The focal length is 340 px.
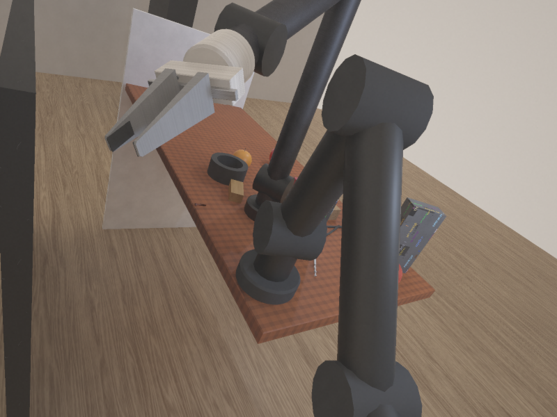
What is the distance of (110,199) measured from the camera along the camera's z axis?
64.17 inches

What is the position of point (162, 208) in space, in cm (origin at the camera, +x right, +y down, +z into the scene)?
(-61.8, 0.2, 180.9)

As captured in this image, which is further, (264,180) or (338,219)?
(338,219)

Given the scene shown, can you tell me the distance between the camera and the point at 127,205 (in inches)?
66.68

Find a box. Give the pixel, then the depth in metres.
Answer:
(416,229), 0.814 metres

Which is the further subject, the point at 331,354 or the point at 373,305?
the point at 331,354

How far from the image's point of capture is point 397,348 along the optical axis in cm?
174.7

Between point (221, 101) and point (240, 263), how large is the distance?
0.346m

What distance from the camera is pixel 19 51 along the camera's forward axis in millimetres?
259

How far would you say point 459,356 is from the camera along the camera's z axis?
1.870m

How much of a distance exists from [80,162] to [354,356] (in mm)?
2231

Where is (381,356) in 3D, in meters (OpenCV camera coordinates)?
(0.122, 0.175, 0.402)

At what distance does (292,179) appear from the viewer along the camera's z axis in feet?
2.639

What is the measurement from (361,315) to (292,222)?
193mm

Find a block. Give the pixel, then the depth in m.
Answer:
(235, 191), 0.877 m

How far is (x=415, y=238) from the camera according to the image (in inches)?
32.55

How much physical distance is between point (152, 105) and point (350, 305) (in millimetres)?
313

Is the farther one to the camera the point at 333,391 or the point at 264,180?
the point at 264,180

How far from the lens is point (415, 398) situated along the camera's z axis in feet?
1.364
